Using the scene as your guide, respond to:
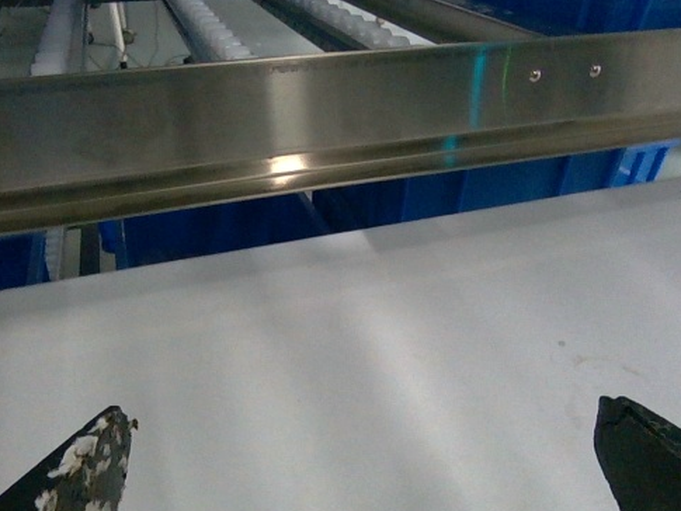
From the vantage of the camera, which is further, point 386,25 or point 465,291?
point 386,25

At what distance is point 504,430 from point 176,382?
227mm

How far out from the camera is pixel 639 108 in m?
0.507

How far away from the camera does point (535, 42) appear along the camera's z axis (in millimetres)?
427

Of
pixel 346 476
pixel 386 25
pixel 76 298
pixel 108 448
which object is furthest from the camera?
pixel 386 25

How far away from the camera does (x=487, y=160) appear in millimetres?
478

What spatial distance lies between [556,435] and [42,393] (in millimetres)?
348

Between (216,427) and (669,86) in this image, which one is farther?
(669,86)

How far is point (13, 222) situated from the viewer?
0.362 meters

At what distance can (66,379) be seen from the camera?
37.6cm

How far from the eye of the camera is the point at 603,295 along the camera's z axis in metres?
0.496

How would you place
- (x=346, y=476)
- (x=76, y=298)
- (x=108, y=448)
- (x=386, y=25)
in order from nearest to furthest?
1. (x=108, y=448)
2. (x=346, y=476)
3. (x=76, y=298)
4. (x=386, y=25)

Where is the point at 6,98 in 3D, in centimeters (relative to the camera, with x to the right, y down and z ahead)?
(-19.0, -8.9, 31.9)

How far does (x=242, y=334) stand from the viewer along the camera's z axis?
422 millimetres

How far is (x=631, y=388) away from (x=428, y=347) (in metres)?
0.151

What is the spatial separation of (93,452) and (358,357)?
343 millimetres

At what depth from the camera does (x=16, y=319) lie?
1.349 feet

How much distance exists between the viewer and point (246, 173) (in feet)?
1.332

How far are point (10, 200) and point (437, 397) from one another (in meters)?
0.312

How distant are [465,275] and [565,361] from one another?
0.363 feet

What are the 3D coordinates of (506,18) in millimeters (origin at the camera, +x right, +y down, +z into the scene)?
(152, -218, 540)

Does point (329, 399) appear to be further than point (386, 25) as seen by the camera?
No

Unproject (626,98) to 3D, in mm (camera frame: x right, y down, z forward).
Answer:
(241, -132, 495)
